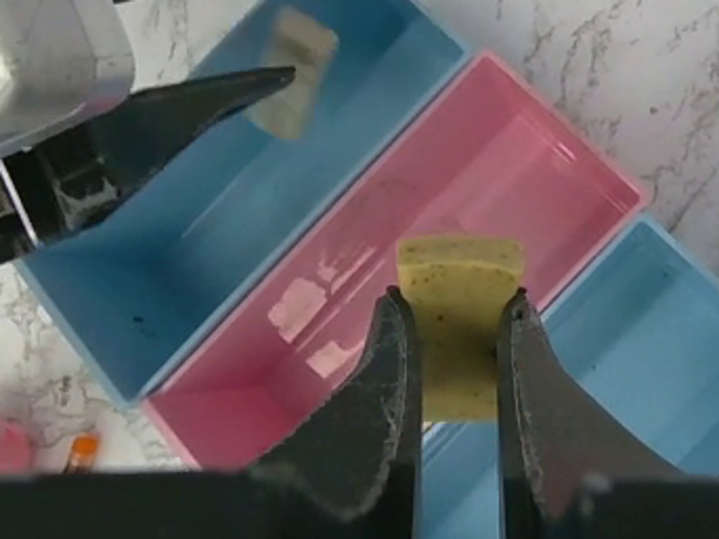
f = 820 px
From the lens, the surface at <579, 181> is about 0.316 meters away.
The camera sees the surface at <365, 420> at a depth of 0.094 meters.
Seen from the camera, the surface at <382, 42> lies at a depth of 0.345 meters.
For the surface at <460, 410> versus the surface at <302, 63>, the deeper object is the surface at <302, 63>.
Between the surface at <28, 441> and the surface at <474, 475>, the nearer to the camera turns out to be the surface at <474, 475>.
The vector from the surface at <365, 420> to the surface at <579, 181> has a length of 0.244 meters.
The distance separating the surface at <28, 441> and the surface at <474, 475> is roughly 0.199 meters.
